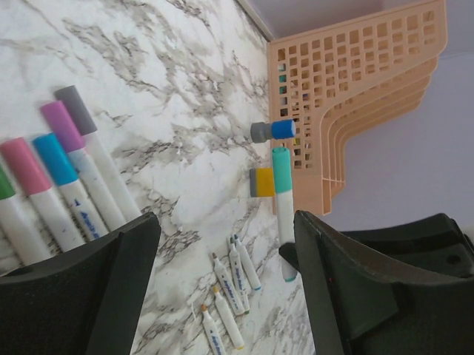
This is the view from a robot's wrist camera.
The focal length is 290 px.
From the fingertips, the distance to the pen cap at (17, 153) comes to 11.4 centimetres.
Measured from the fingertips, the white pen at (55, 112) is 12.0 centimetres away.
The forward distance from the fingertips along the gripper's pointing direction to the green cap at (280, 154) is 4.8 centimetres.
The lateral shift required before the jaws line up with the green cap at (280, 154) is 3.3 centimetres to the right.
